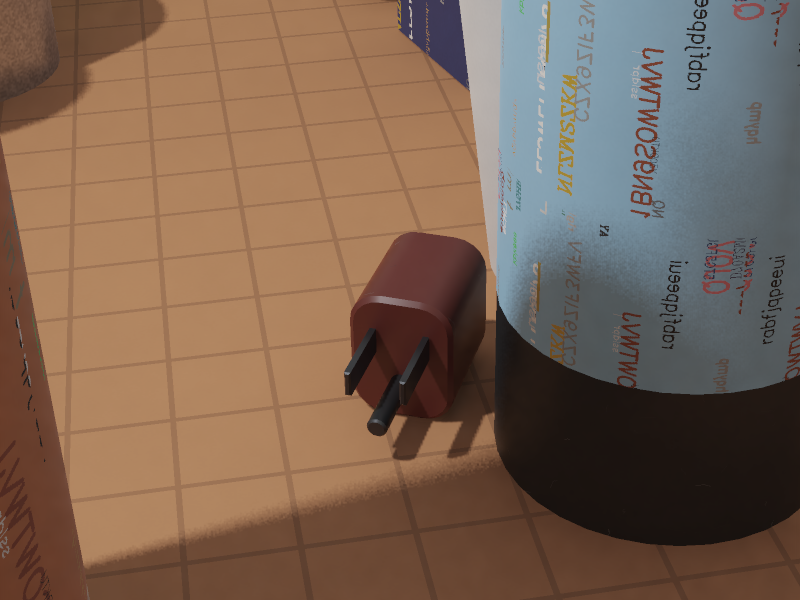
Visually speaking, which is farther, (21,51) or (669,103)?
(21,51)

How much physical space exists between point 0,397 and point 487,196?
0.20 metres

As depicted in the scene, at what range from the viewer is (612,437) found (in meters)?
0.29

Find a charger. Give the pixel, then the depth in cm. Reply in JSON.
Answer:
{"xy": [417, 328], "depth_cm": 32.6}

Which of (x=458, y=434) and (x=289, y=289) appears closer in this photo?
(x=458, y=434)

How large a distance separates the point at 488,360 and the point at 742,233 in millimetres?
110

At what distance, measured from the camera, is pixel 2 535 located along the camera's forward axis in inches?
7.79

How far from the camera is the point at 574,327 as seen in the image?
283 millimetres

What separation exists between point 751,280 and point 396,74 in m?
0.26

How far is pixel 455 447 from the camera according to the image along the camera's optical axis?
0.33 m

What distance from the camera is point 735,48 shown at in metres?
0.24

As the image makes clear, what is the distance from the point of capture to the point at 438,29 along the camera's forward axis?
50.0 cm

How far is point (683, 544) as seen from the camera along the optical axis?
11.93 inches

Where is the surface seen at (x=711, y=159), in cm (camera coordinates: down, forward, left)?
(-2.5, 25.3, -5.5)

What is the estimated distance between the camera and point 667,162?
25.5 cm

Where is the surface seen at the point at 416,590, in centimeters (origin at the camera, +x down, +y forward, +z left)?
(5.9, 29.4, -0.3)

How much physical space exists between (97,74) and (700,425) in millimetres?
297

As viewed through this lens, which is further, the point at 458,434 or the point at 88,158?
the point at 88,158
